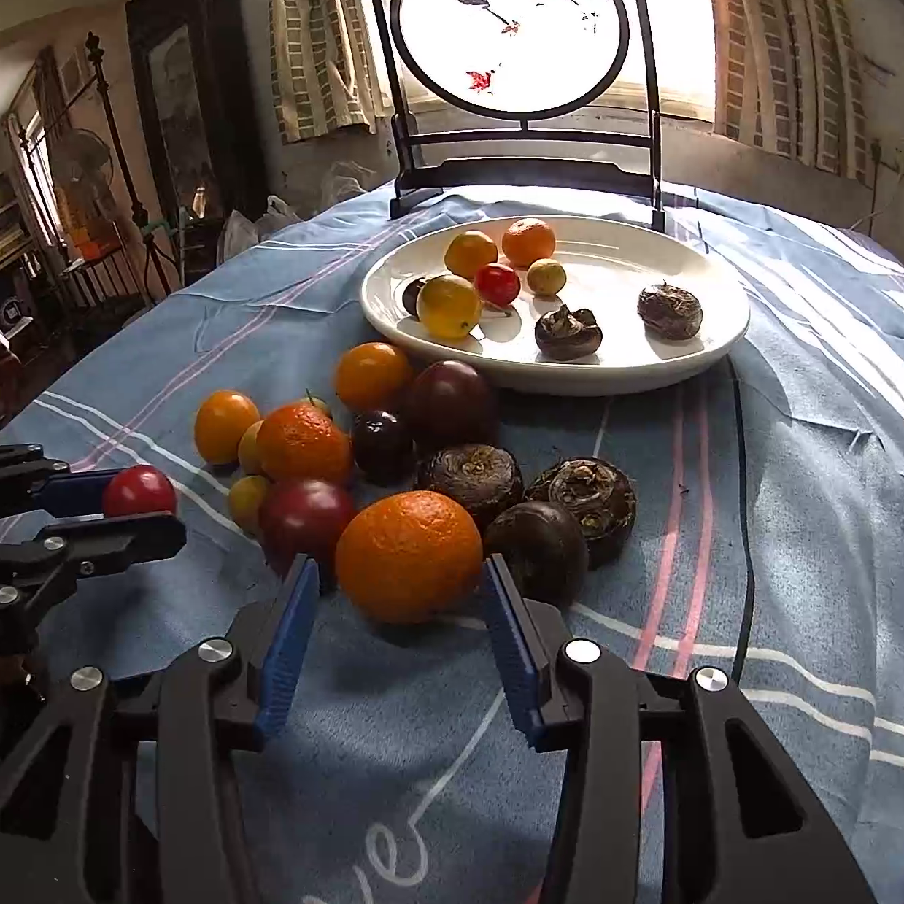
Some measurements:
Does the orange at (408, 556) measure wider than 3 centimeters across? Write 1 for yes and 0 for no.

1

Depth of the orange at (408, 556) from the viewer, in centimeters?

Around 12.1 centimeters

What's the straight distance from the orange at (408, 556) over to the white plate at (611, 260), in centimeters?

Around 32.0 centimeters

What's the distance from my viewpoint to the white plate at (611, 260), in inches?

Around 12.5 inches

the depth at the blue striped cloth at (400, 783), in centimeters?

Around 9.3 centimeters

